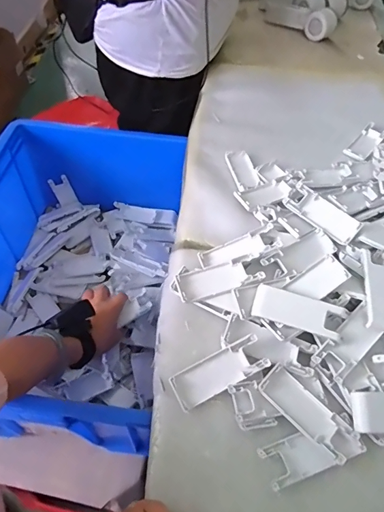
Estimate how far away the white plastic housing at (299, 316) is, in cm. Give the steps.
Edge pixels: (256, 289), (347, 317)
Physical size ~ 10.8 cm
Apparent size = sqrt((347 - 256)**2 + (317 - 289)**2) = 95 px
Focal length ~ 390 px
Distance = focal length * physical size / apparent size = 390 * 10.8 / 95 = 44.3 cm
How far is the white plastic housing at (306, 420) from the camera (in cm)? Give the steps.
Edge pixels: (265, 376), (356, 456)
Physical size ~ 12.6 cm
Apparent size = sqrt((356 - 265)**2 + (456 - 376)**2) = 121 px
Distance = focal length * physical size / apparent size = 390 * 12.6 / 121 = 40.6 cm
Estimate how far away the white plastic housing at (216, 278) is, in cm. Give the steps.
Edge pixels: (173, 290), (247, 274)
Physical size ~ 9.3 cm
Apparent size = sqrt((247 - 173)**2 + (290 - 274)**2) = 76 px
Distance = focal length * physical size / apparent size = 390 * 9.3 / 76 = 47.7 cm
